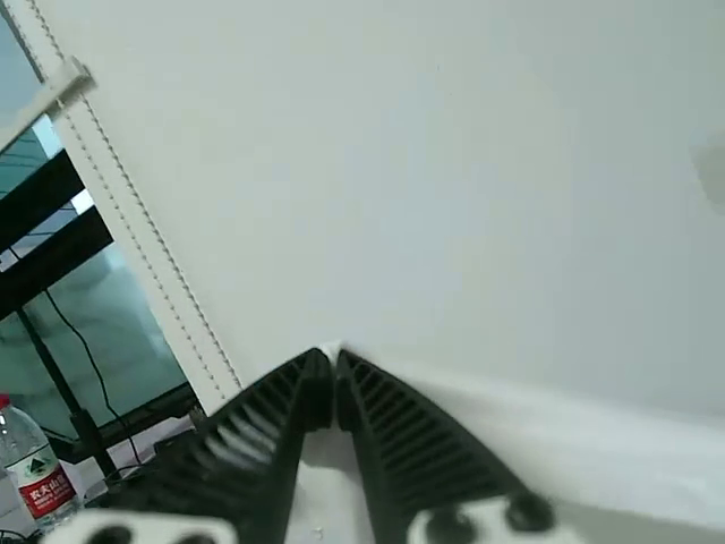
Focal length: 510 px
Comparing how far pixel (26, 465) and pixel (61, 243) are from the camera, the farther is pixel (61, 243).
